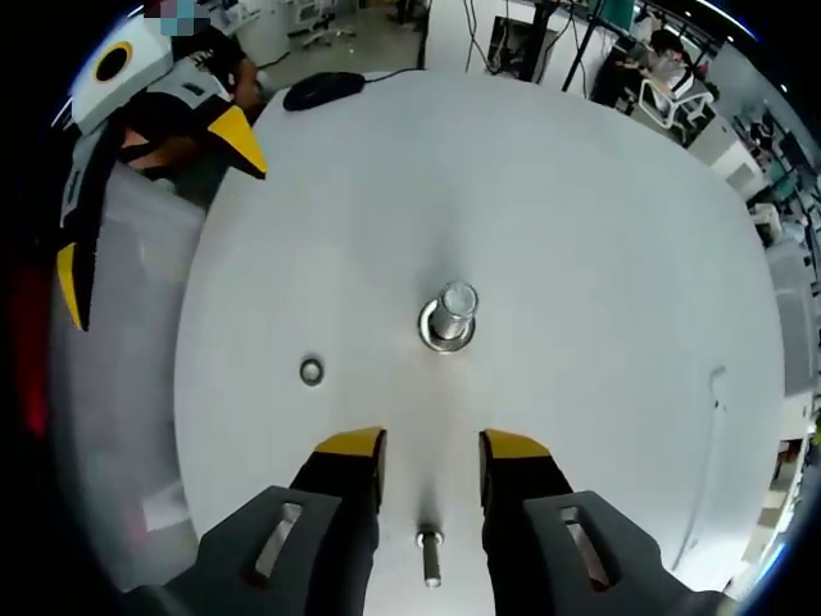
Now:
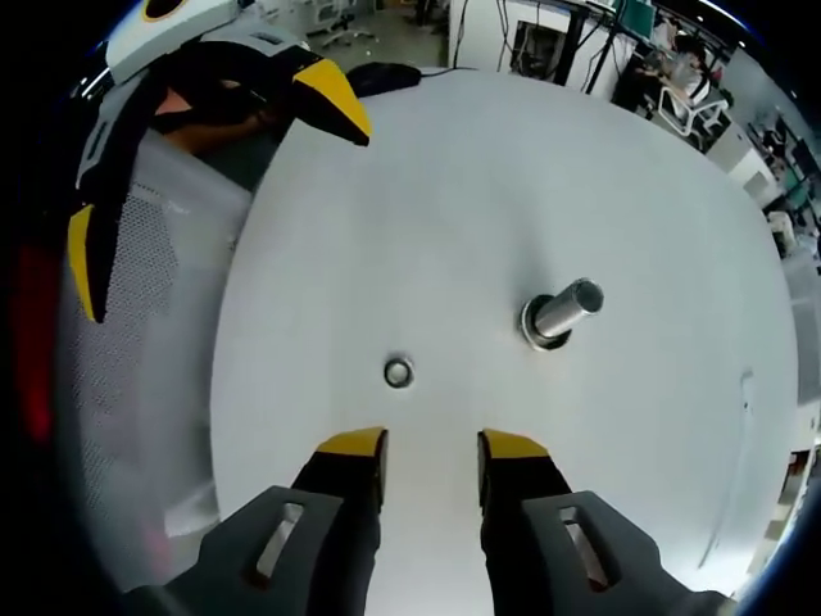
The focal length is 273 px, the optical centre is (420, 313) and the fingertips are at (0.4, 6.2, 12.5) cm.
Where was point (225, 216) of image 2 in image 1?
[182, 233]
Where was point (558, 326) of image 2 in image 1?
[444, 330]
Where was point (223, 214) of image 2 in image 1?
[181, 232]
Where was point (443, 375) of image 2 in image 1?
[350, 374]
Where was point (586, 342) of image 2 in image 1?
[489, 341]
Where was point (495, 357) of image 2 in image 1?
[396, 358]
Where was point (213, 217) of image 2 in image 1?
[172, 235]
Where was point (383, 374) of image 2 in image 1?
[299, 372]
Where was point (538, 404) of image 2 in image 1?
[439, 404]
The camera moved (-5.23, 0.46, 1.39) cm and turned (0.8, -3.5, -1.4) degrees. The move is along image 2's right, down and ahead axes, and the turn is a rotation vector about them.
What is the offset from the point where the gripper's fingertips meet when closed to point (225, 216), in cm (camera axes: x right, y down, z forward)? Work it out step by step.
Same point in image 1: (182, 233)
Lens distortion: too large to triangulate
Depth by eye ≈ 19.9 cm
Right of the camera ≈ -18.6 cm
Down from the camera ≈ -9.2 cm
Offset = (right, down, depth) - fingertips = (-18.6, -9.2, 19.9) - (0.4, 6.2, 12.5) = (-19.0, -15.4, 7.4) cm
Between the fingers? no
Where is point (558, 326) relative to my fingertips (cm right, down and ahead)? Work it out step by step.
Same point in image 1: (444, 330)
Lens distortion: too large to triangulate
Depth by eye ≈ 13.5 cm
Right of the camera ≈ 7.5 cm
Down from the camera ≈ 0.7 cm
Offset = (right, down, depth) - fingertips = (7.5, 0.7, 13.5) - (0.4, 6.2, 12.5) = (7.1, -5.5, 1.0) cm
Between the fingers? no
